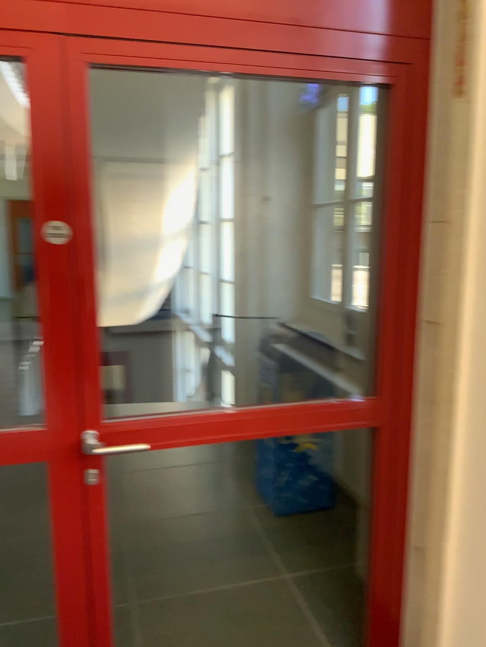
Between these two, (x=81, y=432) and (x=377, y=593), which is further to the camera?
(x=377, y=593)

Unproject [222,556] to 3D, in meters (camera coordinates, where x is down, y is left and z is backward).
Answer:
(1.21, 0.10, -2.72)

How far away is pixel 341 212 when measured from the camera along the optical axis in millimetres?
3199

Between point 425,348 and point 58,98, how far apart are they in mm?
1268

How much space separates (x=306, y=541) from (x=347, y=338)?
3.76 ft

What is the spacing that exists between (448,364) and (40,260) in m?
1.24

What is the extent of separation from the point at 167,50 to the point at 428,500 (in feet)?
5.16

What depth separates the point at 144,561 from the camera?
8.73 feet

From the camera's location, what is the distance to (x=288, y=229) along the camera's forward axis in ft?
13.0

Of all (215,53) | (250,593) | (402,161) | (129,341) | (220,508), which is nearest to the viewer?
(215,53)

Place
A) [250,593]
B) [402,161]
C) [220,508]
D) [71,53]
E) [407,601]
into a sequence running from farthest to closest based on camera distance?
1. [220,508]
2. [250,593]
3. [407,601]
4. [402,161]
5. [71,53]

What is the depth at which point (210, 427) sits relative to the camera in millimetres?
1621

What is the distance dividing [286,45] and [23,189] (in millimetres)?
814

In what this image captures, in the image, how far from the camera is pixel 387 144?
63.7 inches

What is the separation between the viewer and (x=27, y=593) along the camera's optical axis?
2.45 metres

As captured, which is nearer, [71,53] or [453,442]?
[71,53]

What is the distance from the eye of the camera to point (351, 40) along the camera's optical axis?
154cm

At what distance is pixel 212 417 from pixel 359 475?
73.4 inches

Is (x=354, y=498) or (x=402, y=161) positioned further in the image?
(x=354, y=498)

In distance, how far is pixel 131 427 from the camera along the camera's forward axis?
1567 millimetres

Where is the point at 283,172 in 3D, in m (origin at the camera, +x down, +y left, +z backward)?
(-1.06, -0.31, -3.97)

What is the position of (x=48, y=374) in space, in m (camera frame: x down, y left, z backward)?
(0.16, 0.53, -1.47)

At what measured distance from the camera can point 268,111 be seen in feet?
13.6
